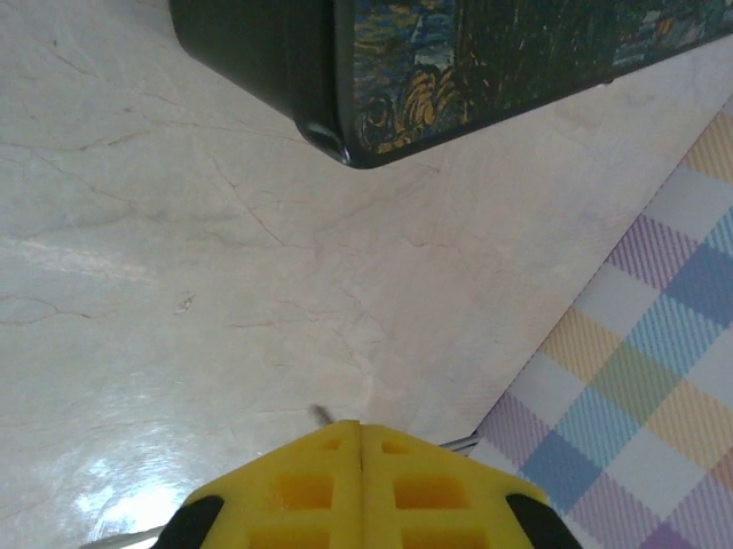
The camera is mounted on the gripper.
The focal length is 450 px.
Checking the surface at (566, 34) against the key at (322, 413), the farther from the camera turns out to be the key at (322, 413).
The camera sees the surface at (302, 331) at a depth of 26.9 cm.
For the surface at (614, 133) versus the surface at (21, 237), closer to the camera is the surface at (21, 237).
The surface at (23, 33) lies at roughly 11.7 cm from the camera.
From the viewpoint of this photo, the surface at (371, 106) is 9.2 cm away.
